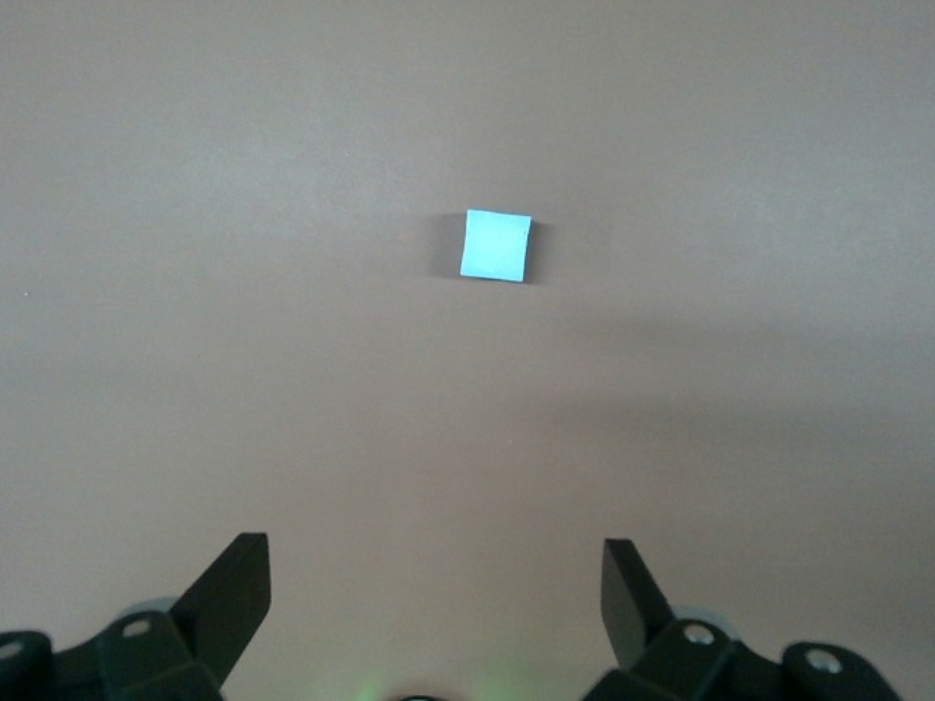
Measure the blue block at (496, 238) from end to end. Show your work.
True size ≈ 6.0 cm
Endpoints: (492, 277), (499, 214)
Apparent size = √((499 - 492)² + (277 - 214)²) = 63 px
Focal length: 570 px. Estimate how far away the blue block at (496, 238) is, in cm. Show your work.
Distance = focal length · true size / apparent size = 570 · 6.0 / 63 = 54.3 cm
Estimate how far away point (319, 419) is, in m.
0.63
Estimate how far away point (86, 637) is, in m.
0.69
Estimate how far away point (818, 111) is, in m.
0.56
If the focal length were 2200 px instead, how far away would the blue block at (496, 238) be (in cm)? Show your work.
Distance = focal length · true size / apparent size = 2200 · 6.0 / 63 = 209.5 cm
